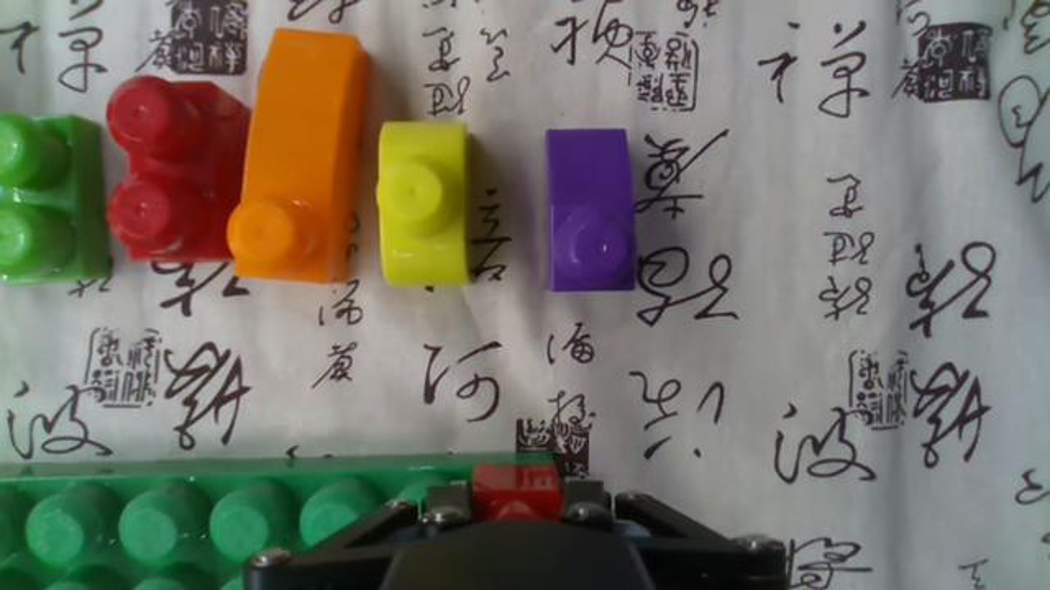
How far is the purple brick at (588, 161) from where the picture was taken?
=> 27.3 cm
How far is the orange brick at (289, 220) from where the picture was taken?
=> 24.0 cm
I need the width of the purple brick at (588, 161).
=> 2.9 cm
